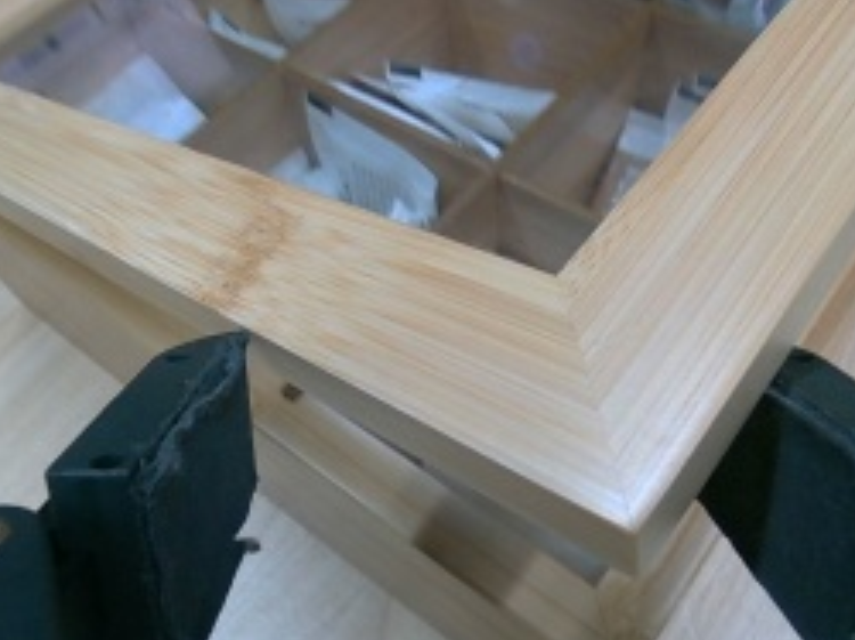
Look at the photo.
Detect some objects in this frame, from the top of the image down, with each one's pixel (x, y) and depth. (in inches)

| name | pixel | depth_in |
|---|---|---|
| white paper packet | [367, 90] | 8.1 |
| white paper packet | [141, 97] | 9.0 |
| white paper packet | [299, 169] | 8.2 |
| white paper packet | [374, 172] | 7.4 |

